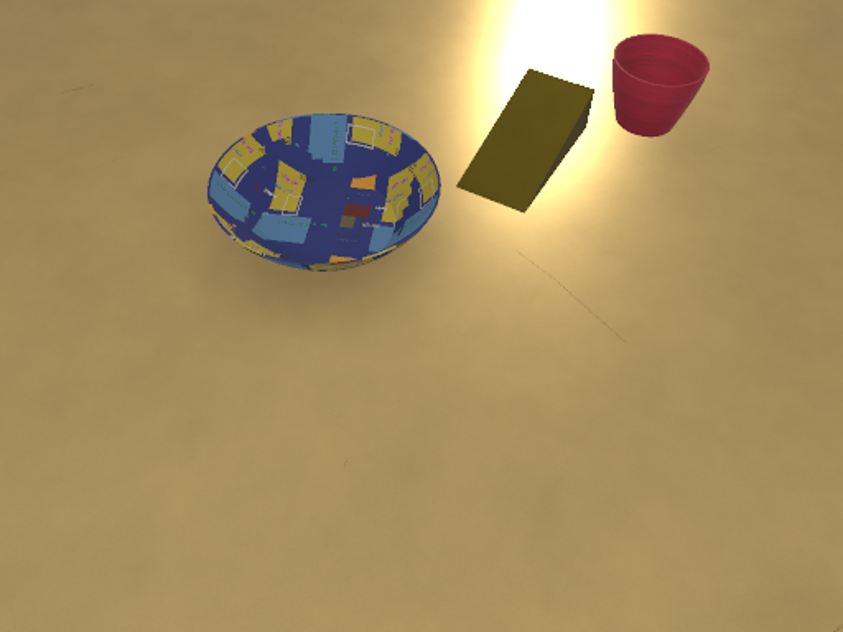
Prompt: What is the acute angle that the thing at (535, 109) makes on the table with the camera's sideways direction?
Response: 61°

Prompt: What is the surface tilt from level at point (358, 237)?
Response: 0°

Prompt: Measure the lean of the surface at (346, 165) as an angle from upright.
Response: 44°

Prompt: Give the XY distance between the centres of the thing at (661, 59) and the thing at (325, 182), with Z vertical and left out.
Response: 22.6 cm

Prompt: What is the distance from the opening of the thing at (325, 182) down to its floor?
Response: 2.8 cm

